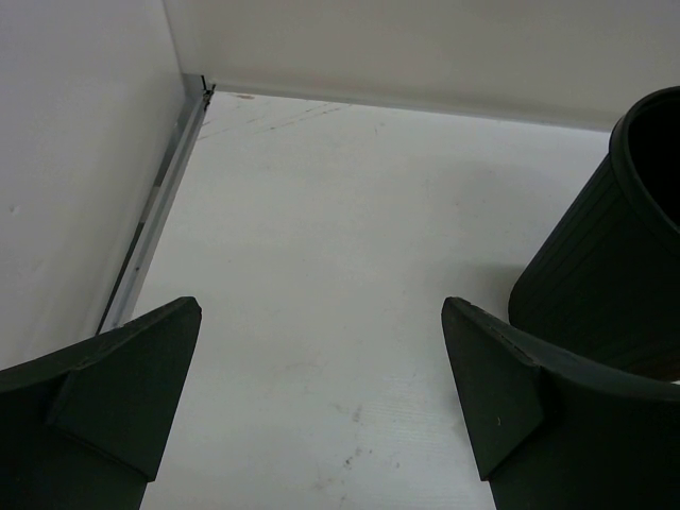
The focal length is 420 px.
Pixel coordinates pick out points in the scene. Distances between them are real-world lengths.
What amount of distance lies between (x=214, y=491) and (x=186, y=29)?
691mm

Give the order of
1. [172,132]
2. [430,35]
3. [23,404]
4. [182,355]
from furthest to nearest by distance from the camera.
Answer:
[172,132] → [430,35] → [182,355] → [23,404]

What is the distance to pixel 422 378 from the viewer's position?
492 millimetres

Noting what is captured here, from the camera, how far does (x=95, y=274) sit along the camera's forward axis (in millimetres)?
551

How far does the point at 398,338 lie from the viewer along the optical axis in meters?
0.52

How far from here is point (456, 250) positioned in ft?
1.95

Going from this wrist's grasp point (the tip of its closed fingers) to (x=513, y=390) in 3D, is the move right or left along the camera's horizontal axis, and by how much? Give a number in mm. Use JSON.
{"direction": "right", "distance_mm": 44}

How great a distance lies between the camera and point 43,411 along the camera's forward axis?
6.8 centimetres

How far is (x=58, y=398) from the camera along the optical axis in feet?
0.24

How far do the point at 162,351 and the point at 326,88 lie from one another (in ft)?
2.42

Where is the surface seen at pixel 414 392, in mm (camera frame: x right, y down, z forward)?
(84, 153, 483)

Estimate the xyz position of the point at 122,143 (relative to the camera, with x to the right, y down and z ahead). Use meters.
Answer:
(-0.310, -0.165, 0.581)

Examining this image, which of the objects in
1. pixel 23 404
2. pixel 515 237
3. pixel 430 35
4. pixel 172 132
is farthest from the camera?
pixel 172 132

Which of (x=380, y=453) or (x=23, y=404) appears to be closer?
(x=23, y=404)

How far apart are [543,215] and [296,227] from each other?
0.38 m

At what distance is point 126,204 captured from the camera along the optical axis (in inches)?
24.34

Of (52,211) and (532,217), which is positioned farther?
(532,217)

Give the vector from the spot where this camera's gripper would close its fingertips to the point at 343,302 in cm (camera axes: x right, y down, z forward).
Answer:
(0.7, 3.7, 39.0)

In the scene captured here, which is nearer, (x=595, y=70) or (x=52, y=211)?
(x=52, y=211)

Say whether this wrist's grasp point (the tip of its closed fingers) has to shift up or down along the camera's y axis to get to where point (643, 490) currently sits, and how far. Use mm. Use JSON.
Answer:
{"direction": "down", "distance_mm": 17}

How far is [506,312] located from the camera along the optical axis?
54.7 cm

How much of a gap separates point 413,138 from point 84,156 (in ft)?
1.62

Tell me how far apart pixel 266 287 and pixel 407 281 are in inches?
7.42

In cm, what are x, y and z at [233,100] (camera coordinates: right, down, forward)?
(-19.5, -28.7, 74.0)

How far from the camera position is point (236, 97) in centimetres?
74.4

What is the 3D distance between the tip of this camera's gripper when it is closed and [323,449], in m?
0.35

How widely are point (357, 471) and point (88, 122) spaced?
0.51 meters
